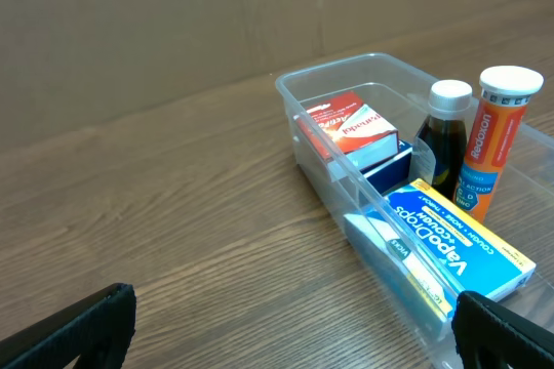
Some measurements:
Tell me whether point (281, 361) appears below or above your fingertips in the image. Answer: below
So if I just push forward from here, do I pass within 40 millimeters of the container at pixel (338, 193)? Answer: no
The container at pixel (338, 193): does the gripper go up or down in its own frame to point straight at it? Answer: down
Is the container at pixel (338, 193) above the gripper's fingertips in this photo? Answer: yes
